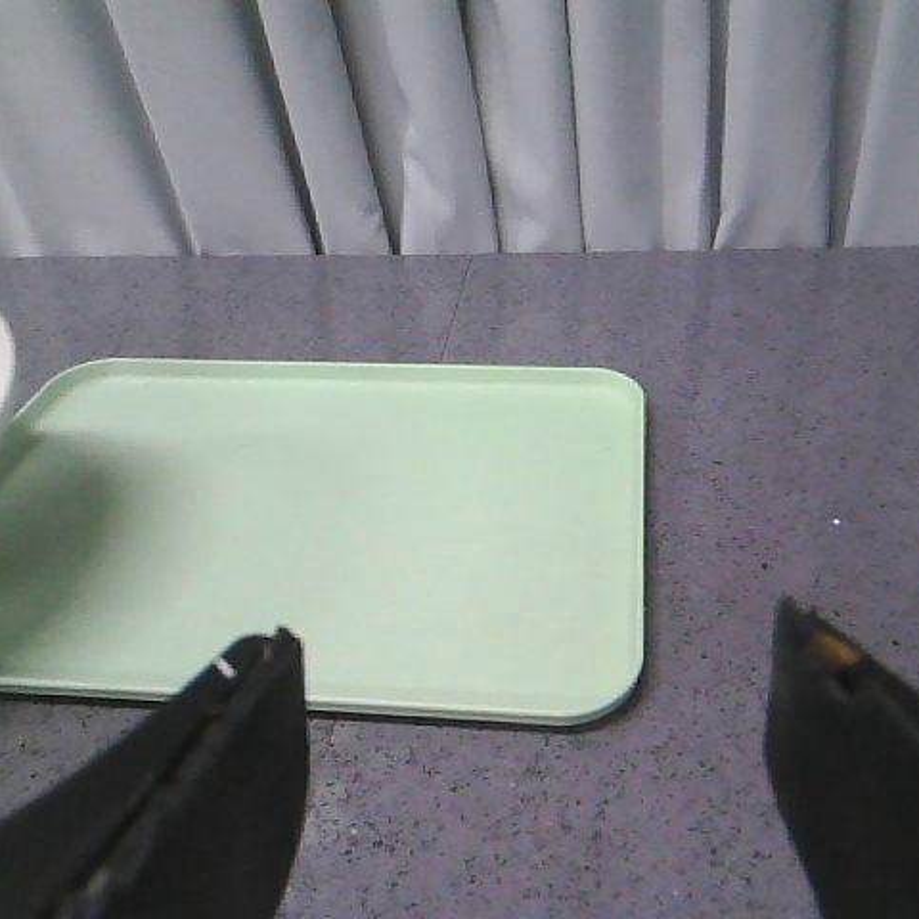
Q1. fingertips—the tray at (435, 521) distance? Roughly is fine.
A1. Something like 37 centimeters.

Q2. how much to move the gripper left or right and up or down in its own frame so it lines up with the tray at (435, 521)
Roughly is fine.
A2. You'd move 5 centimeters left and 14 centimeters down.

